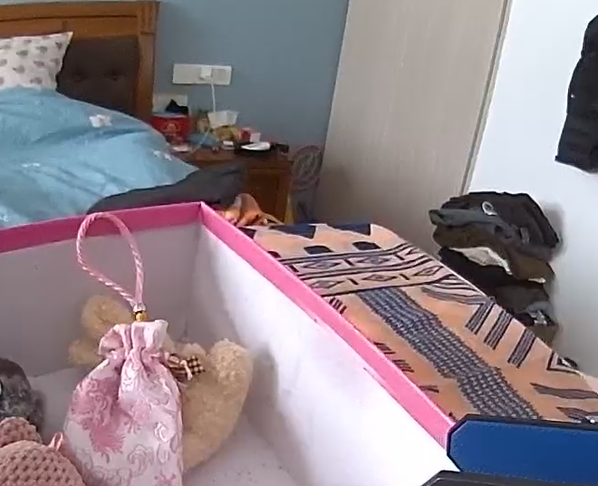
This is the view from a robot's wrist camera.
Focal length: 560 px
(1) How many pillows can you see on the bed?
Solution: You can see one pillow on the bed.
(2) What's the length of the vector from the blanket at (446,335) to the pouch at (133,417)? In centimeters, please.
Solution: 30
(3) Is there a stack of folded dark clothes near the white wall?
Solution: Yes, there is.
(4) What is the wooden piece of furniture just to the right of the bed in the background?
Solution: A nightstand
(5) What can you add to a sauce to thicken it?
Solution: Cornstarch mixed with cold water
